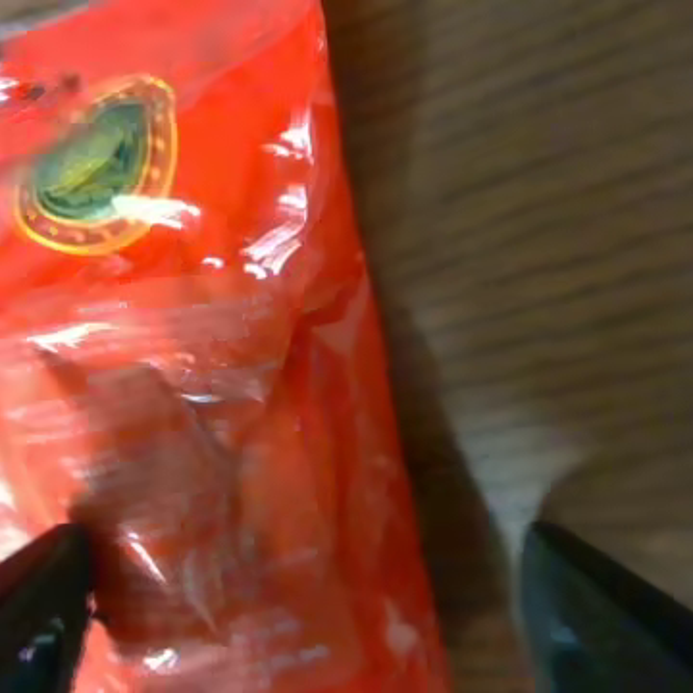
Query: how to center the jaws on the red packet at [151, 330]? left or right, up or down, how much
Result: 1.9 centimeters to the left / 3.9 centimeters up.
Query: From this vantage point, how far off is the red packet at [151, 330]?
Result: 8.1 centimeters.
